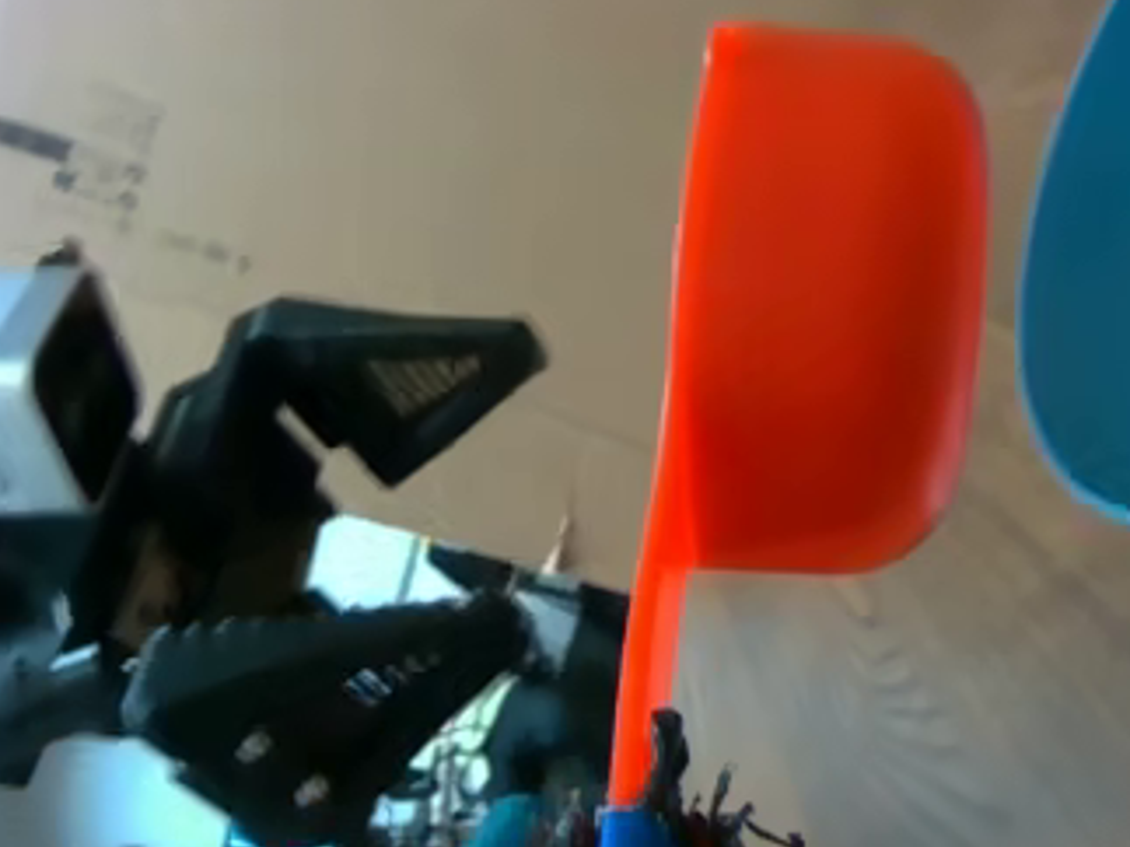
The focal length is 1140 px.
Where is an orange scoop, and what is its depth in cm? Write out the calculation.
Position in the image: (837, 187)
Edges: (665, 412), (960, 449)
Apparent size = sqrt((960 - 665)^2 + (449 - 412)^2) = 297 px
Real size: about 2.9 cm
Depth = focal length * real size / apparent size = 1140 * 2.9 / 297 = 11.1 cm
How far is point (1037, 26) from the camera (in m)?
0.596
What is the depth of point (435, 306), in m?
1.015
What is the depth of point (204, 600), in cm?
29.2
